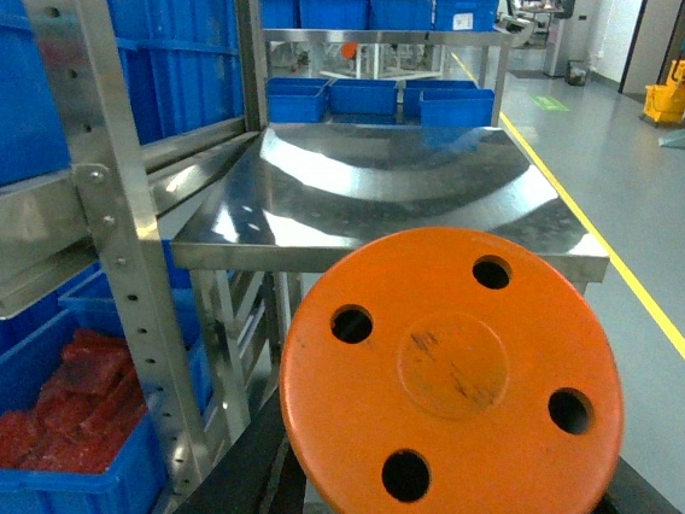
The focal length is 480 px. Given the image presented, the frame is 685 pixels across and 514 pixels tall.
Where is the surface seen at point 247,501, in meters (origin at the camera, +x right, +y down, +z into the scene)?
(-0.012, 0.032, 0.063)

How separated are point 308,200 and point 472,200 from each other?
9.78 inches

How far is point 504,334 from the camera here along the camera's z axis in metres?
0.064

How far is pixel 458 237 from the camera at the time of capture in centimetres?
6.9

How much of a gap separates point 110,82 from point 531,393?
0.498 meters

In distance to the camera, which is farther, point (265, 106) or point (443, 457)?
point (265, 106)

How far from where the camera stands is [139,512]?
69.7 centimetres

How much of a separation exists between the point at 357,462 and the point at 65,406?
972mm

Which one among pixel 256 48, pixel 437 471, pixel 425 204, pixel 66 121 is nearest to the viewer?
pixel 437 471

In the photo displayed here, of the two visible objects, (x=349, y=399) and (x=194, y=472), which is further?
(x=194, y=472)

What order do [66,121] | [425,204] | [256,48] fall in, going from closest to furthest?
[66,121]
[425,204]
[256,48]

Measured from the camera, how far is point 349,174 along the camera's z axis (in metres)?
0.841

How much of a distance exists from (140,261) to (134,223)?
0.148ft

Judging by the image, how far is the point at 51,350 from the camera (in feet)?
3.249

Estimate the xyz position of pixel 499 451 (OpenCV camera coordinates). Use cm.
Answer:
(2.0, 2.5, 6.1)

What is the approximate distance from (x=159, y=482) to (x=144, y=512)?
52 millimetres

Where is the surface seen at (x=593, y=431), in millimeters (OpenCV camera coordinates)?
(33, 23, 62)

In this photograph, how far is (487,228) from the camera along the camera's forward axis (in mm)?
642

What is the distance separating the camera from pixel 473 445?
0.061 meters

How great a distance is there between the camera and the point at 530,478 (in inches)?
2.38

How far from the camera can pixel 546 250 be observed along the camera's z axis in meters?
0.582

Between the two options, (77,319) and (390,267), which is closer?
(390,267)
